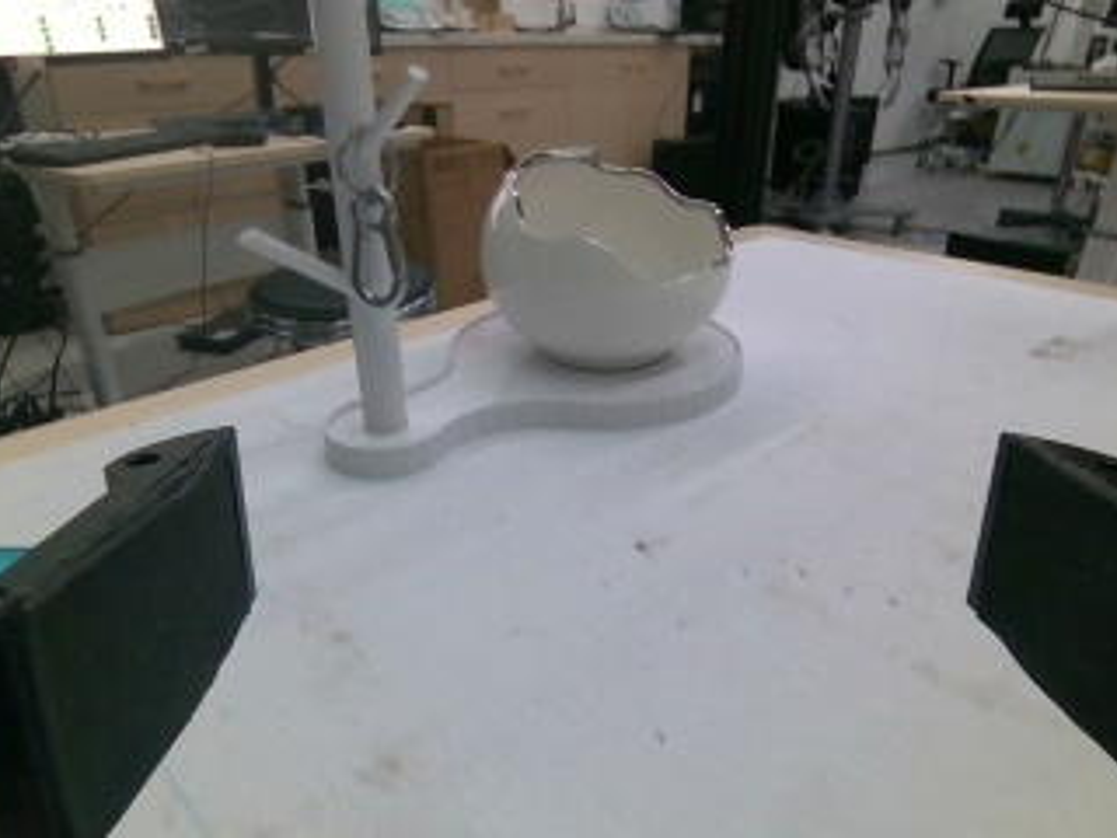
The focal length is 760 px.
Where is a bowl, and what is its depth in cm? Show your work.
Pixel: (612, 284)
Edges: (489, 209), (708, 318)
Span in the image = √((708 − 489)² + (318 − 209)²) = 245 px
Actual span ≈ 12.6 cm
Distance from the camera = focal length × actual span / span in the image = 760 × 12.6 / 245 = 39.1 cm
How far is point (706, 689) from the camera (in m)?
0.226
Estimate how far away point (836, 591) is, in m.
0.265
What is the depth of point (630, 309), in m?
0.371
